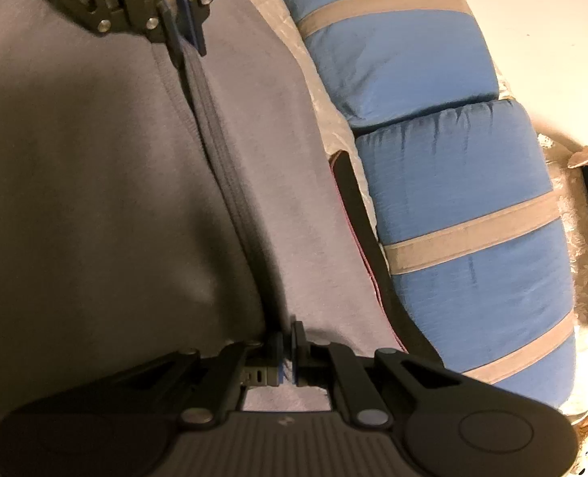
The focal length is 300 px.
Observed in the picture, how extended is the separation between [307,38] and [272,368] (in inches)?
19.12

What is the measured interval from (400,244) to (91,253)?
383 mm

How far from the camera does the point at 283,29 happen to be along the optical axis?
1.199ft

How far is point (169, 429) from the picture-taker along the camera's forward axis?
0.047 meters

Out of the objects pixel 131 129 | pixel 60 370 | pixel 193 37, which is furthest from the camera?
pixel 193 37

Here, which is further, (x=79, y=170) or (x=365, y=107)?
(x=365, y=107)

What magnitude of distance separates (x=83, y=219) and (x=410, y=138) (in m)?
0.411

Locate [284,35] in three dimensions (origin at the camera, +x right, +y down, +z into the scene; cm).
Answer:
(-1.1, -29.2, 35.7)

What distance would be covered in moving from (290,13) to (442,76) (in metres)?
0.272

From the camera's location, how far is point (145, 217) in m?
0.099

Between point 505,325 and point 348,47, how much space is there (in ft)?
1.564

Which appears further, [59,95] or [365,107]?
[365,107]

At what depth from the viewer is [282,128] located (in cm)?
20.0

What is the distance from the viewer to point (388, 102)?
394 mm

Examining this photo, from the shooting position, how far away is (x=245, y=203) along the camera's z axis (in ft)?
0.448

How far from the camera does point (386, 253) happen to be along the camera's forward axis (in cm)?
41.0

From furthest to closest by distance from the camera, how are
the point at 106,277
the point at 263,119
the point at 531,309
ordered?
the point at 531,309 > the point at 263,119 > the point at 106,277

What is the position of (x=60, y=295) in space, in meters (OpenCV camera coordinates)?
(-0.069, 0.016, 0.067)

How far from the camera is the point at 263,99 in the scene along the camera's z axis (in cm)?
19.2

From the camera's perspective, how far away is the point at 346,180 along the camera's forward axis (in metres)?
0.343

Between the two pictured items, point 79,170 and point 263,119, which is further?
point 263,119

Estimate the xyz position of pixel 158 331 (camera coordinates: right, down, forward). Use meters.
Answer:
(-0.046, 0.031, 0.090)

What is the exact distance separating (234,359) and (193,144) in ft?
0.314
